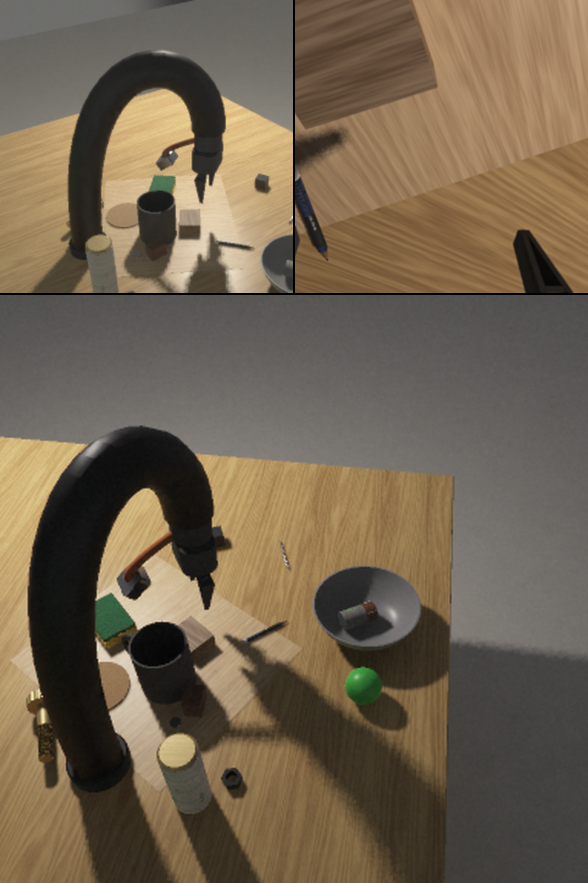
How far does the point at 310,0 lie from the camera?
0.373 feet

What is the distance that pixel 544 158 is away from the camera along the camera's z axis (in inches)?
8.05

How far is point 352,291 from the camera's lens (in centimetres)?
27.4

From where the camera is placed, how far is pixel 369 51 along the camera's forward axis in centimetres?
12.7

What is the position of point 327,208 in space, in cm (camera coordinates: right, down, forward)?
(-7.3, 4.0, 21.3)

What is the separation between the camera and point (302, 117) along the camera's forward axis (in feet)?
0.47

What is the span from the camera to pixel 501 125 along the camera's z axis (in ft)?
0.61

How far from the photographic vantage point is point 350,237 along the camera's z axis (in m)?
0.23

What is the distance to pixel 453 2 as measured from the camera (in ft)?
0.47

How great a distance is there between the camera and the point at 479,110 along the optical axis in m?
0.18
